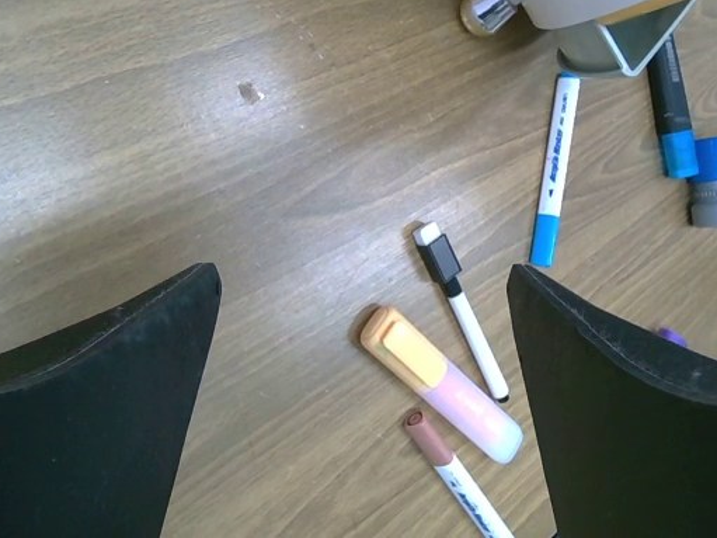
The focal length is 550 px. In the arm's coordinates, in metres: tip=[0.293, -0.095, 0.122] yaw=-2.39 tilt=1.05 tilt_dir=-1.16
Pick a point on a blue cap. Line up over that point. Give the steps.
Blue cap: pixel (679, 152)
Spot straight below the gripper: (249, 267)
Error right in the picture ≈ 0.300 m
Error up in the picture ≈ 0.076 m
Picture right, in the arm's axes = (cos(yaw), sin(yaw)) = (cos(-2.39), sin(-2.39)) = (-0.731, -0.683)
Picture up, in the arm's axes = (-sin(yaw), cos(yaw)) = (0.683, -0.731)
Move = error right × picture right + error up × picture up = 0.300 × (-0.731, -0.683) + 0.076 × (0.683, -0.731) = (-0.167, -0.260) m
Goal = tip + move = (0.293, -0.095) + (-0.167, -0.260) = (0.126, -0.355) m
Length of the move = √((-0.167)² + (-0.260)²) = 0.309 m
Already lined up (within 0.02 m)? 0.309 ≥ 0.02, so no
